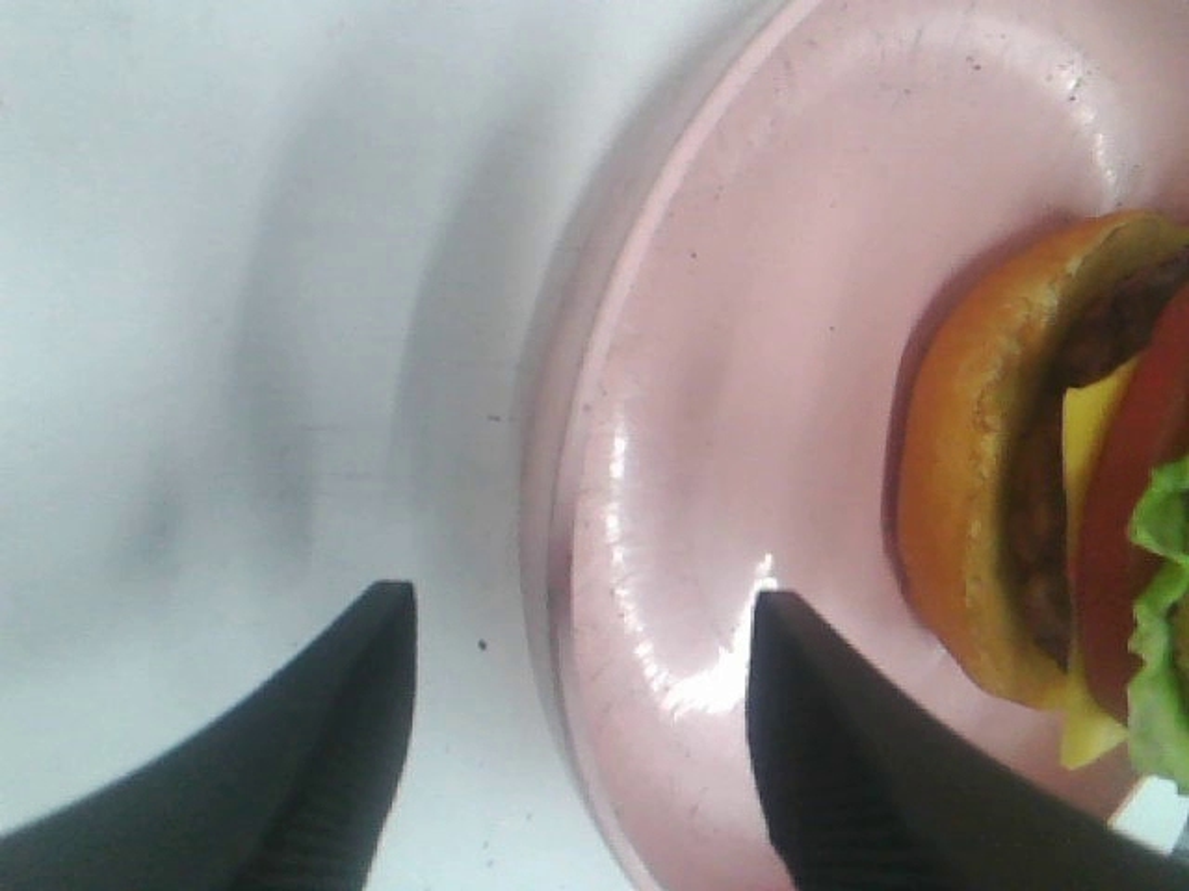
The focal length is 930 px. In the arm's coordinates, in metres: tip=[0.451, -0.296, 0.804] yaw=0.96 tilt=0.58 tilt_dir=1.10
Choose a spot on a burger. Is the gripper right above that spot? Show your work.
Burger: at (1041, 466)
Where the gripper would land: (490, 599)
Gap right in the image ≈ 0.087 m
Gap up in the image ≈ 0.017 m
Image right, in the arm's axes = (cos(yaw), sin(yaw)) = (cos(0.96), sin(0.96)) = (0.574, 0.819)
Image up, in the arm's axes = (-sin(yaw), cos(yaw)) = (-0.819, 0.574)
Move = gap right * image right + gap up * image up = 0.087 * (0.574, 0.819) + 0.017 * (-0.819, 0.574) = (0.036, 0.081) m
Target = tip + move = (0.451, -0.296) + (0.036, 0.081) = (0.487, -0.215) m
Length of the move = sqrt(0.036^2 + 0.081^2) = 0.089 m
Lined up (within 0.02 m)? 0.089 >= 0.02, so no
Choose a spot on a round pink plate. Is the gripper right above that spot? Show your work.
Round pink plate: at (744, 372)
Where the gripper would land: (490, 599)
Gap right in the image ≈ 0.049 m
Gap up in the image ≈ 0.032 m
Image right, in the arm's axes = (cos(yaw), sin(yaw)) = (cos(0.96), sin(0.96)) = (0.574, 0.819)
Image up, in the arm's axes = (-sin(yaw), cos(yaw)) = (-0.819, 0.574)
Move = gap right * image right + gap up * image up = 0.049 * (0.574, 0.819) + 0.032 * (-0.819, 0.574) = (0.002, 0.058) m
Target = tip + move = (0.451, -0.296) + (0.002, 0.058) = (0.453, -0.238) m
Length of the move = sqrt(0.002^2 + 0.058^2) = 0.058 m
Lined up (within 0.02 m)? 0.058 >= 0.02, so no
